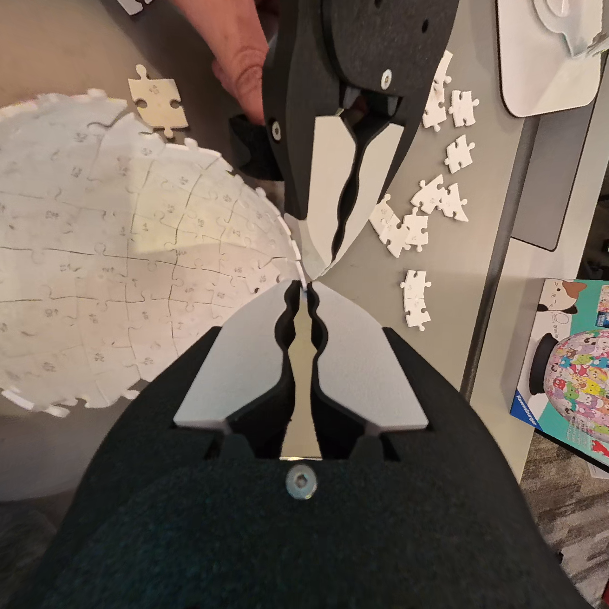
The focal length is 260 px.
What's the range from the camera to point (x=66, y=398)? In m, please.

0.106 m

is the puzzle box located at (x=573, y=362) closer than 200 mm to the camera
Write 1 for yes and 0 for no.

0

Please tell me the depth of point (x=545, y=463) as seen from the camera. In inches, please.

67.7 in

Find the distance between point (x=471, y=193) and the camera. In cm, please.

27.0 cm

